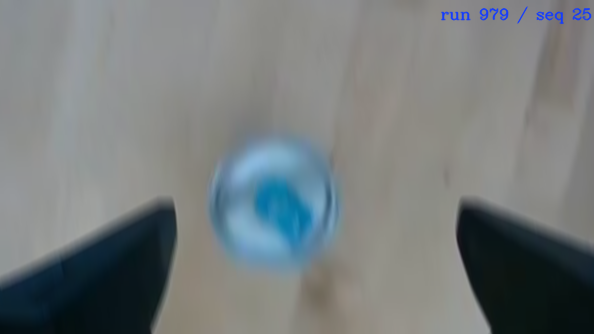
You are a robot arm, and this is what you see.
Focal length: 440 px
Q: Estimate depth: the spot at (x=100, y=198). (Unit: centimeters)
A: 28.4
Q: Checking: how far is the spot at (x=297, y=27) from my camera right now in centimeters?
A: 29.1
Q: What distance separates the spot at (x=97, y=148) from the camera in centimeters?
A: 27.9
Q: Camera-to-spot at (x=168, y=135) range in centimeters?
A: 28.6
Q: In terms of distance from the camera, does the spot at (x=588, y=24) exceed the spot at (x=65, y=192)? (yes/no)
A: yes
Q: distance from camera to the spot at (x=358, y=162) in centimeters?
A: 31.2
